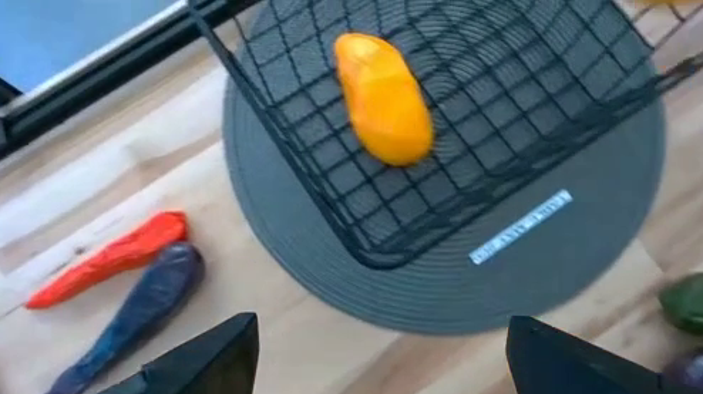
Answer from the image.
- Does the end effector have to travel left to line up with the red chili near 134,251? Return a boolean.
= True
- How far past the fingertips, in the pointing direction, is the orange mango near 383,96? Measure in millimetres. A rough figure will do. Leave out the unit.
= 270
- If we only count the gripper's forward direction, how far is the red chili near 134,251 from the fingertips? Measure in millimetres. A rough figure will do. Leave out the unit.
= 242
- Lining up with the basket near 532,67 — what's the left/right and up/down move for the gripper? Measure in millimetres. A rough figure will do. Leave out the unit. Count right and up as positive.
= 147, 75
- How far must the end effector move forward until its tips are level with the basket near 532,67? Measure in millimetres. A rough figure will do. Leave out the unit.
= 333
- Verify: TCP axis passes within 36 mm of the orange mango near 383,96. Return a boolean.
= False
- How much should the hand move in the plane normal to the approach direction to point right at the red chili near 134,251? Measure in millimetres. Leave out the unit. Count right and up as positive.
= -180, -63
